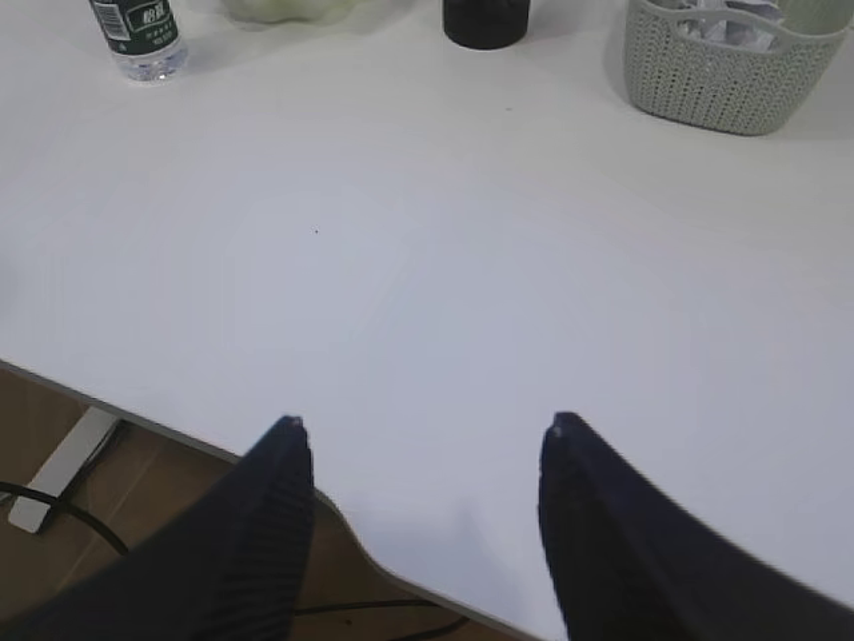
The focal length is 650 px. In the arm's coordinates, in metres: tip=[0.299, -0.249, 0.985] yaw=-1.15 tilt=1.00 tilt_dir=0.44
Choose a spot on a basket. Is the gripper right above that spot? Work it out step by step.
Basket: pixel (729, 74)
Going straight down, the gripper lands at: (429, 611)
Offset right in the picture ≈ 0.221 m
Offset up in the picture ≈ 0.336 m
Picture right, in the arm's axes = (cos(yaw), sin(yaw)) = (cos(-1.15), sin(-1.15)) = (0.408, -0.913)
Picture up, in the arm's axes = (-sin(yaw), cos(yaw)) = (0.913, 0.408)
Move = offset right · picture right + offset up · picture up = 0.221 · (0.408, -0.913) + 0.336 · (0.913, 0.408) = (0.397, -0.065) m
Target = tip + move = (0.299, -0.249) + (0.397, -0.065) = (0.696, -0.314) m
Distance to move = √(0.397² + (-0.065)²) = 0.402 m
Lined up (within 0.02 m)? 0.402 ≥ 0.02, so no
